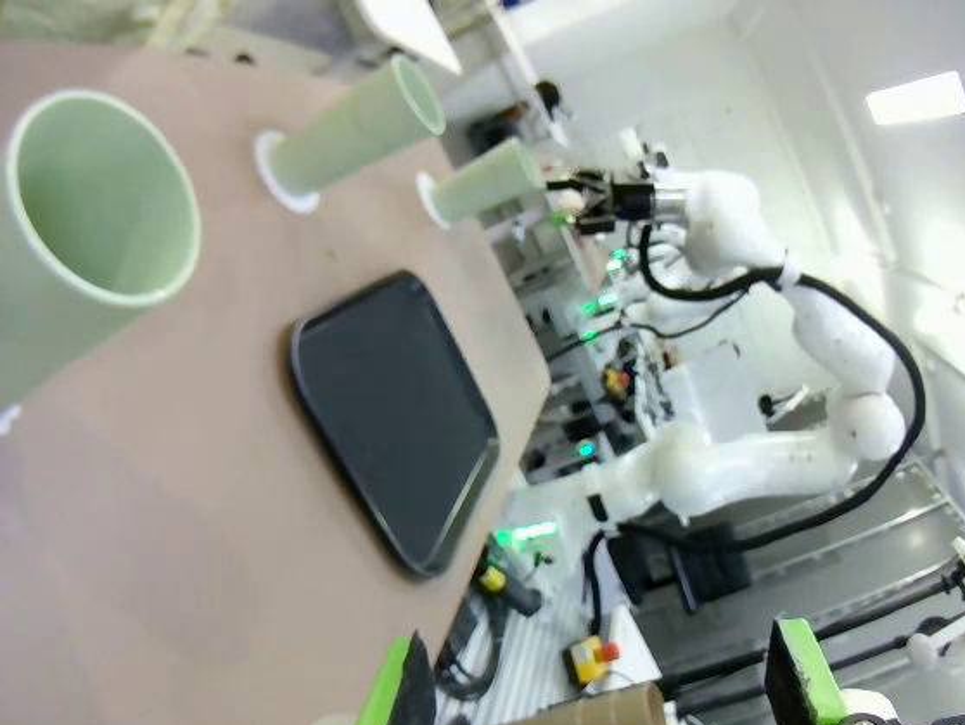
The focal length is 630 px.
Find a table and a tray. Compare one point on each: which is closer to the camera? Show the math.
Table: pixel (156, 483), depth ≈ 32.3 cm
Tray: pixel (393, 416), depth ≈ 61.5 cm
Comparison: 32.3 < 61.5
Closer: table
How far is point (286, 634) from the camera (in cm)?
38.0
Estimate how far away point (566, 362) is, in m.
2.459
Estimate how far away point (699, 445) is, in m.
1.041
